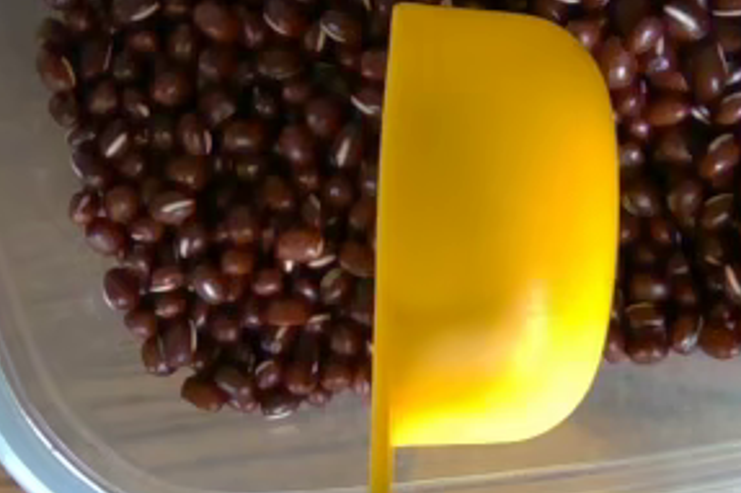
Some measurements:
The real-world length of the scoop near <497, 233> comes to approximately 5.7cm.
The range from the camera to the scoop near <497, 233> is 10.2cm.
